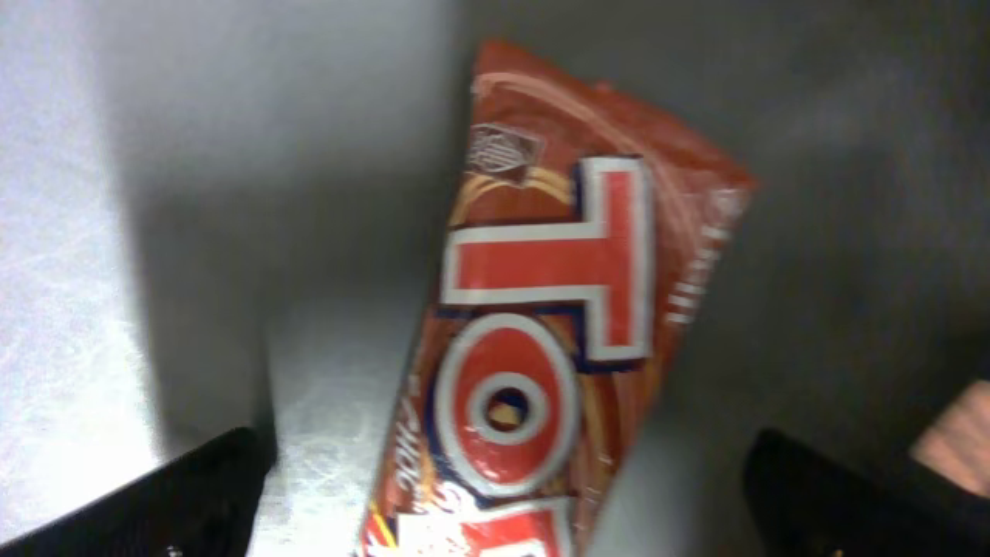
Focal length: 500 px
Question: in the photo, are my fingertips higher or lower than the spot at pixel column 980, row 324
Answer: lower

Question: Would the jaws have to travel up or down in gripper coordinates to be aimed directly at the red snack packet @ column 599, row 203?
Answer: up

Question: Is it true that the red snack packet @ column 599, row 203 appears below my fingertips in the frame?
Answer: no

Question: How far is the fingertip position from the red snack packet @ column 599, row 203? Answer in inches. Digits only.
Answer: 2.0

